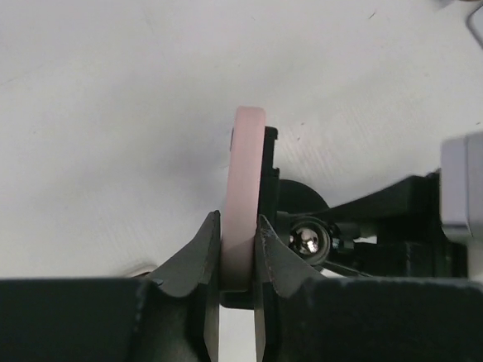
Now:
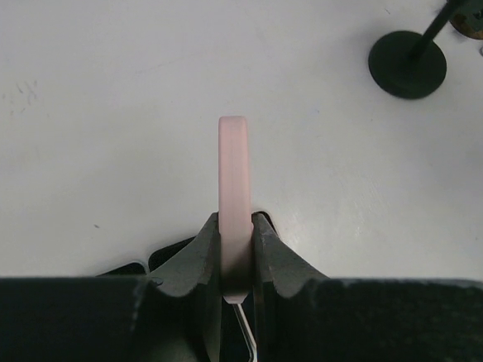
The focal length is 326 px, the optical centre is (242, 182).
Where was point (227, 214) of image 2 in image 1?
moved
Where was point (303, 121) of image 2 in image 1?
[205, 148]
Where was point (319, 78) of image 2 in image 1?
[231, 82]
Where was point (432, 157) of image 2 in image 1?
[371, 185]
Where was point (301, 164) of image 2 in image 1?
[201, 205]
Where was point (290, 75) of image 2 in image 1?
[190, 80]
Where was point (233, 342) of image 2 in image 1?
out of view
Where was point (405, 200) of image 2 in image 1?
hidden
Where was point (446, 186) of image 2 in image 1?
hidden
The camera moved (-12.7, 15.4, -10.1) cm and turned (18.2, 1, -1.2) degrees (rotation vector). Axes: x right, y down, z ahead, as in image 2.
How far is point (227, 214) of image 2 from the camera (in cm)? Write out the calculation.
In image 1: it moved, so can't triangulate
Depth by eye: about 11.9 cm
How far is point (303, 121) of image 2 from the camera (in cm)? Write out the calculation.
In image 1: (205, 148)
Lens distortion: small
Without the rotation = (205, 148) rotated by (-18.2, -1, 1.2) degrees = (198, 252)
Shift in y = 252 - 121 = 131 px
Pixels from centre = 252 - 182 = 70 px
Depth = (focal length * move down - pixels from centre * move ahead) / shift = (326 * 15.4 - 70 * (-10.1)) / 131 = (5020.4 - (-707)) / 131 = 5727.4 / 131 = 43.7 cm
